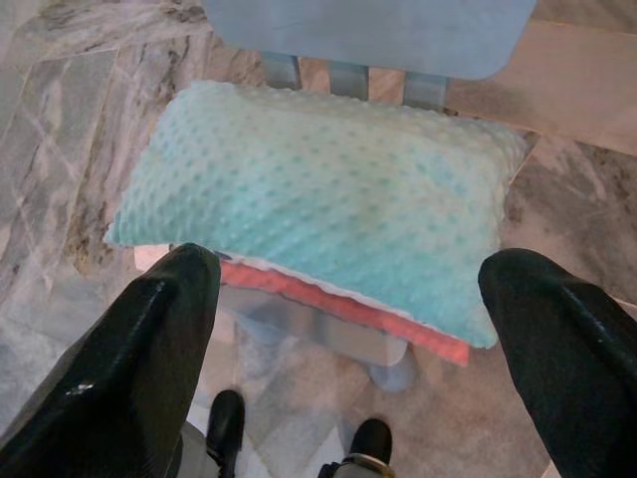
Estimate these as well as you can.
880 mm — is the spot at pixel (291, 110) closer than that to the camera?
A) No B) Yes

B

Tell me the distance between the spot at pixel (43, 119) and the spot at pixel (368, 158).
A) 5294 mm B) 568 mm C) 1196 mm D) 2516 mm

C

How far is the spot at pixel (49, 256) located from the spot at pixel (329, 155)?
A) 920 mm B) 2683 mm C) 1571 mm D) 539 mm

A

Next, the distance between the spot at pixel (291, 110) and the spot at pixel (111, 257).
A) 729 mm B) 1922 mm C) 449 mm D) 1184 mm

A

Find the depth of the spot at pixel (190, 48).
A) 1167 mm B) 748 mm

A

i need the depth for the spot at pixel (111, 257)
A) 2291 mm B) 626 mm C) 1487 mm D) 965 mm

D

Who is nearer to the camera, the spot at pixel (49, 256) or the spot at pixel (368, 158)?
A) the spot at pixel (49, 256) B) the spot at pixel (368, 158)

B

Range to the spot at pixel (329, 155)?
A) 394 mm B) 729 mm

A

